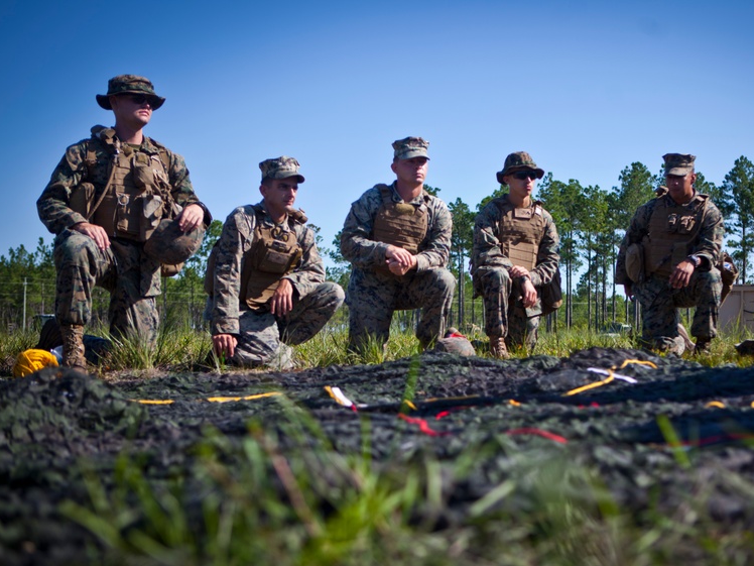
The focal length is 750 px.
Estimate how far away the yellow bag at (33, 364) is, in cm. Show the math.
Opposite edges: (13, 371), (56, 358)
True size ≈ 32.4 cm
Apparent size = sqrt((56 - 13)^2 + (371 - 358)^2) = 45 px
Depth = focal length * true size / apparent size = 750 * 32.4 / 45 = 540.0 cm
